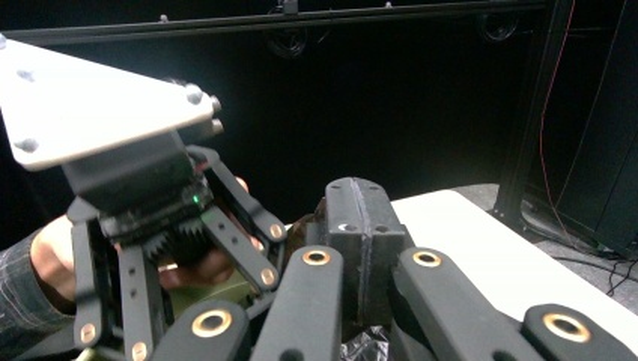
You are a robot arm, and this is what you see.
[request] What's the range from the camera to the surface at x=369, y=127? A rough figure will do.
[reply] 1.3 meters
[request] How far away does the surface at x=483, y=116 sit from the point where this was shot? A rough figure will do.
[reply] 1.4 meters
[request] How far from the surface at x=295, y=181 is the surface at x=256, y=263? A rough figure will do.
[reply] 1.1 meters
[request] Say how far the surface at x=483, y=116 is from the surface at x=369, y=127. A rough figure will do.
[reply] 0.5 meters
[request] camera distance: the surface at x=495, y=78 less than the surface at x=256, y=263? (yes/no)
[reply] No
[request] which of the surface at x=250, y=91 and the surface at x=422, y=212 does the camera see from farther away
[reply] The surface at x=250, y=91
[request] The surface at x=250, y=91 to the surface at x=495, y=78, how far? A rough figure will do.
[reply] 1.0 meters
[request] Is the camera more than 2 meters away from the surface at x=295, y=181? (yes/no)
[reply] No
